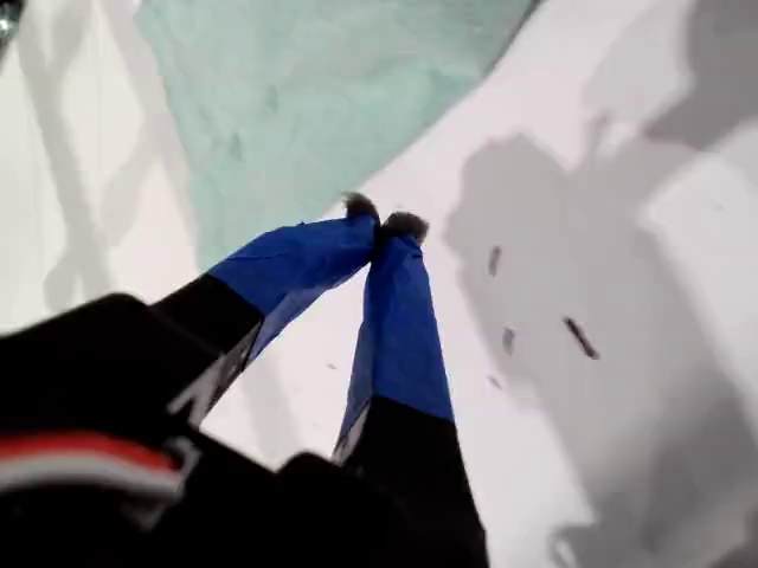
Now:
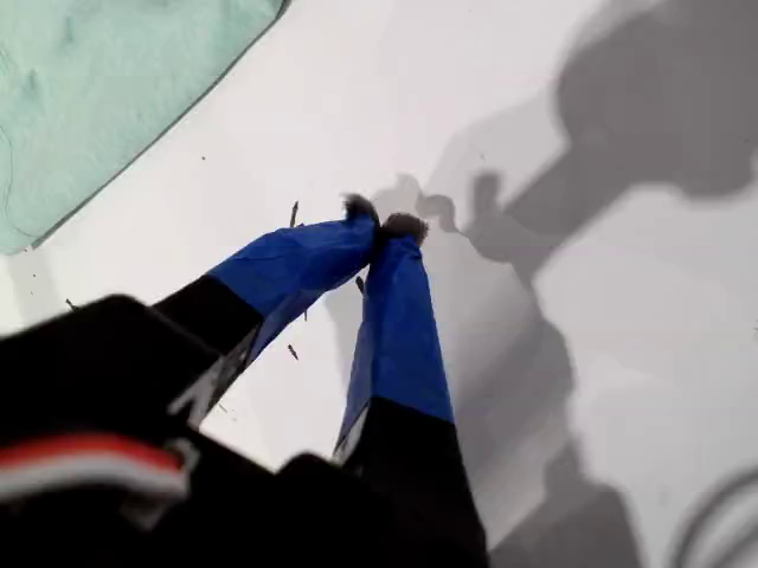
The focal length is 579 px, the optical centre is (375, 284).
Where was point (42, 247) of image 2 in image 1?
hidden
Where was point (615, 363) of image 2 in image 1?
out of view
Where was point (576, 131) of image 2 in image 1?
out of view
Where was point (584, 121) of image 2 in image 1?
out of view
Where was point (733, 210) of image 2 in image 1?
out of view
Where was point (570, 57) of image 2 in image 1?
out of view
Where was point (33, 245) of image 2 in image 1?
hidden
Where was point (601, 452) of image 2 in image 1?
out of view
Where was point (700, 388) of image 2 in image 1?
out of view
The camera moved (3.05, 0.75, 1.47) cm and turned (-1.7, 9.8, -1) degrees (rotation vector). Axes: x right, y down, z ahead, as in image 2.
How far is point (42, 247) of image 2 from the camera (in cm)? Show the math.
Match in image 1: hidden, so can't triangulate
Estimated depth: about 26.7 cm
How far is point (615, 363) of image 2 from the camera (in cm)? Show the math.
Match in image 1: out of view, so can't triangulate
Estimated depth: about 14.5 cm
